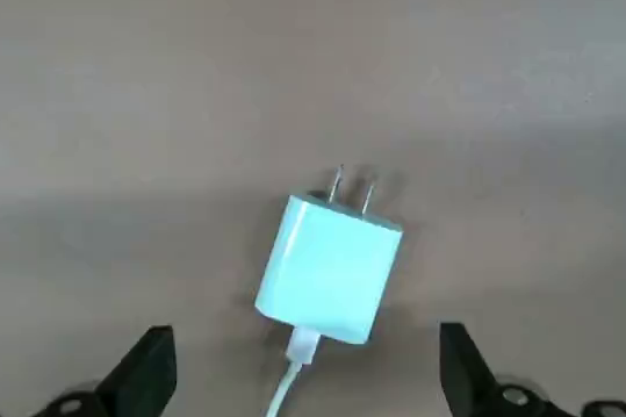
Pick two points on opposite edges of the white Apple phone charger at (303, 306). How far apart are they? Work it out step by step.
Physical size ≈ 4.0 cm
Edges: (258, 291), (369, 328)
Size in pixels = √((369 − 258)² + (328 − 291)²) = 117 px
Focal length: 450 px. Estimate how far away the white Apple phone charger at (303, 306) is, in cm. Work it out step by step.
Depth = focal length × physical size ÷ size in pixels = 450 × 4.0 ÷ 117 = 15.4 cm
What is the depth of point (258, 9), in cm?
17.8
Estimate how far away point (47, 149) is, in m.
0.18
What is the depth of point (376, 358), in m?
0.18
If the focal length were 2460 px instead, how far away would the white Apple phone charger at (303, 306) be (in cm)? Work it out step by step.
Depth = focal length × physical size ÷ size in pixels = 2460 × 4.0 ÷ 117 = 84.1 cm
